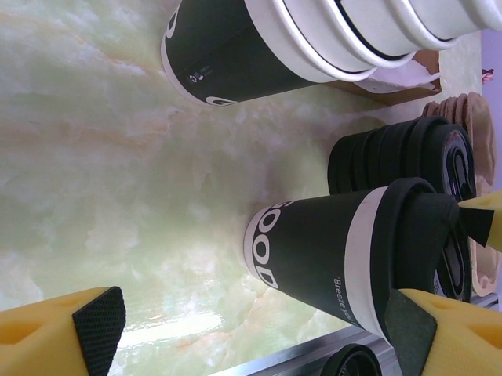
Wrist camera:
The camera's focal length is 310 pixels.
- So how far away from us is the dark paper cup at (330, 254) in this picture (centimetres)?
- In this image, the depth of the dark paper cup at (330, 254) is roughly 15.7 cm.
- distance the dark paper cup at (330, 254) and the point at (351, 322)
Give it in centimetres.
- The Euclidean distance from the dark paper cup at (330, 254) to the point at (351, 322) measures 3.7 cm.
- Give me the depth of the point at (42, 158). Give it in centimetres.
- From the lens, the point at (42, 158) is about 15.1 cm away.
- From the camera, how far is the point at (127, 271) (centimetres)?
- The distance between the lens and the point at (127, 271) is 17.5 cm.
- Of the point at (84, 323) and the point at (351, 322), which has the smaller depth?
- Between the point at (84, 323) and the point at (351, 322), the one more in the foreground is the point at (84, 323).
